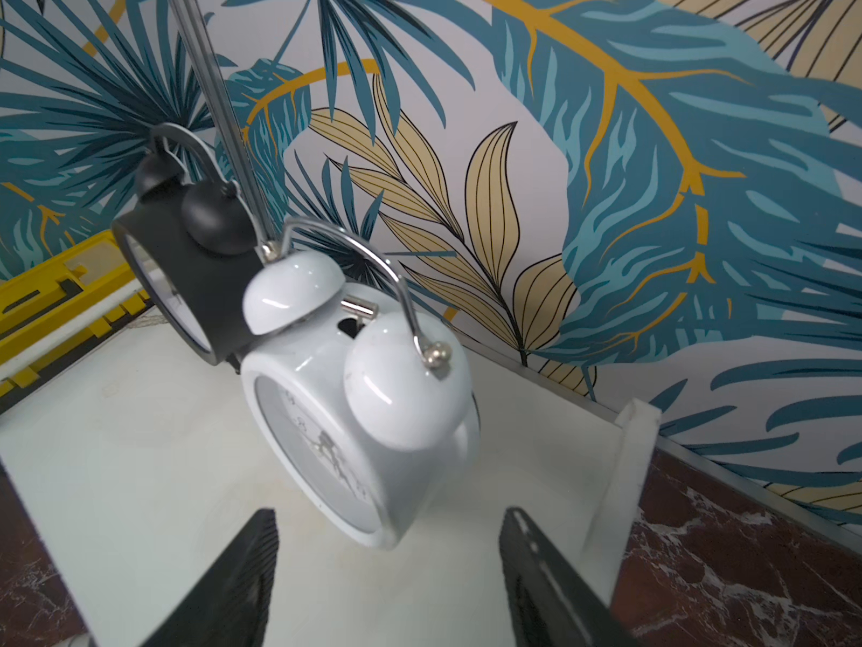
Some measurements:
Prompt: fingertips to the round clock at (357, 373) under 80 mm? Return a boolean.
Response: True

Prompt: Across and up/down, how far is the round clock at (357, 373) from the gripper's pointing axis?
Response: 8 mm to the left, 33 mm up

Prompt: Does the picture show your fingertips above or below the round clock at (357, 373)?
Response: Below

